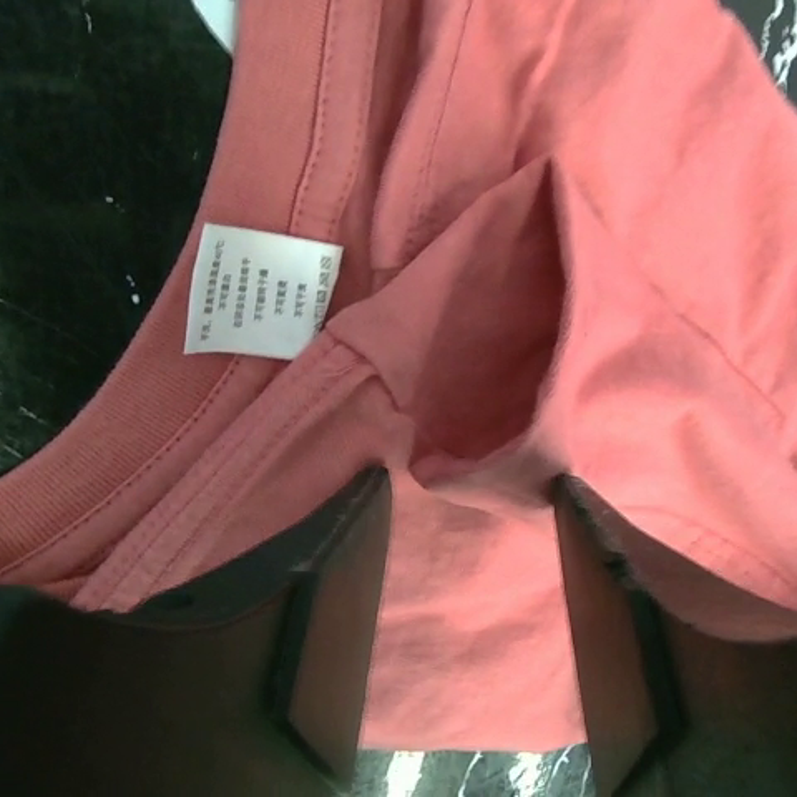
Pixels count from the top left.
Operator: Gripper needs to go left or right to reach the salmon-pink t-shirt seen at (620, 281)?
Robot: Right
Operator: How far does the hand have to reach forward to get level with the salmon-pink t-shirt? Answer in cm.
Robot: 5.1 cm
